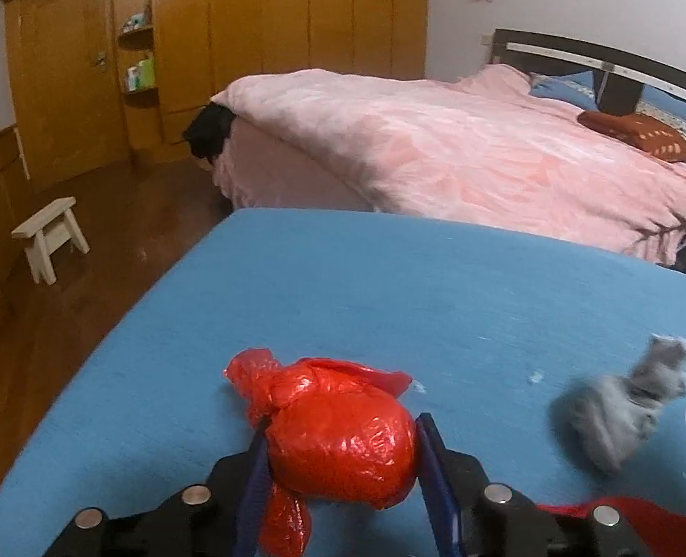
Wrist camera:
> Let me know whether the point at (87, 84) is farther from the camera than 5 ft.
Yep.
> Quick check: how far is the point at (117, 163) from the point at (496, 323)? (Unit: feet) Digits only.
11.1
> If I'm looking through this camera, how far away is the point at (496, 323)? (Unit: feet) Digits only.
0.7
